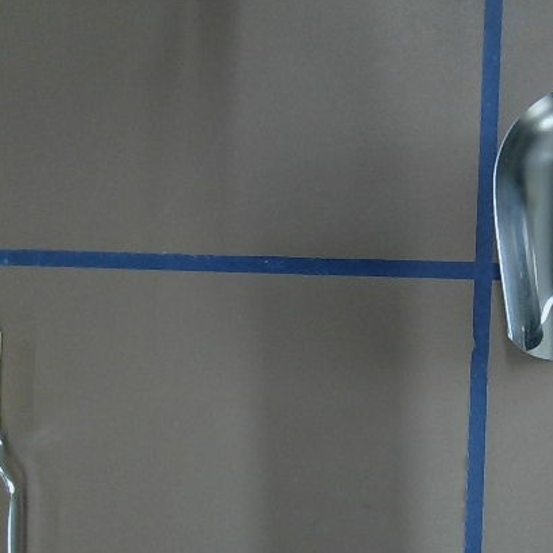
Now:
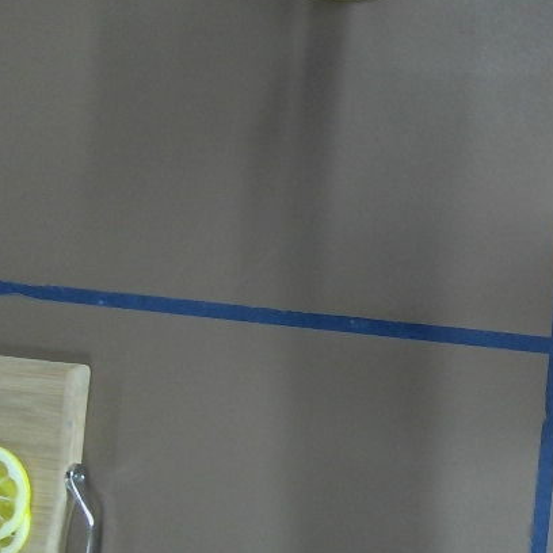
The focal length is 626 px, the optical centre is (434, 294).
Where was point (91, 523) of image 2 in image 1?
[12, 489]
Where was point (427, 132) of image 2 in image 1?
[331, 54]
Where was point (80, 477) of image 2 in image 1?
[1, 443]
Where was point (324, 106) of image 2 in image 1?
[221, 34]
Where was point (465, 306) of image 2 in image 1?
[384, 237]
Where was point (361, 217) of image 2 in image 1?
[268, 150]
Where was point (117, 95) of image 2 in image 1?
[2, 39]
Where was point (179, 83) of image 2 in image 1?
[66, 21]
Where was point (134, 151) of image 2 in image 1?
[25, 97]
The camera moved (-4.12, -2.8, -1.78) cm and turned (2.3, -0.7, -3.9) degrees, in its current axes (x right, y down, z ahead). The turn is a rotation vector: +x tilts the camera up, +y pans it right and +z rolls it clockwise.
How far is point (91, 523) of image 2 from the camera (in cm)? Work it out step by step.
Same point in image 1: (12, 489)
Lens distortion: small
Corrected for the turn = (12, 489) rotated by (-2.3, 0.7, 3.9) degrees = (5, 486)
Shift in x = 5 - 91 = -86 px
Pixels from centre = 5 - 434 = -429 px
Depth = (focal length * move right - pixels from centre * move ahead) / shift = (626 * (-4.12) - (-429) * (-1.78)) / (-86) = (-2579.12 - 763.62) / (-86) = -3342.74 / (-86) = 38.9 cm
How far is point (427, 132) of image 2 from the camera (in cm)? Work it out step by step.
Same point in image 1: (331, 54)
Lens distortion: small
Corrected for the turn = (331, 54) rotated by (-2.3, 0.7, 3.9) degrees = (356, 77)
Shift in x = 356 - 427 = -71 px
Pixels from centre = 356 - 434 = -78 px
Depth = (focal length * move right - pixels from centre * move ahead) / shift = (626 * (-4.12) - (-78) * (-1.78)) / (-71) = (-2579.12 - 138.84) / (-71) = -2717.96 / (-71) = 38.3 cm
